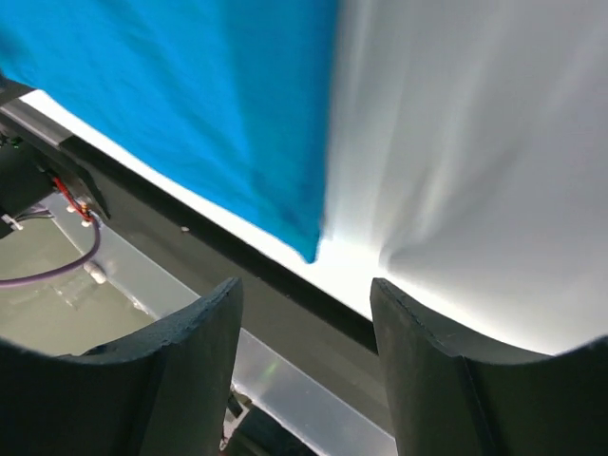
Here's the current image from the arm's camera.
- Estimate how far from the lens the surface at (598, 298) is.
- 11.5 centimeters
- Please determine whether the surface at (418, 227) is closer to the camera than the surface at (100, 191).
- Yes
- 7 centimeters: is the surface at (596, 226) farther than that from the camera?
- Yes
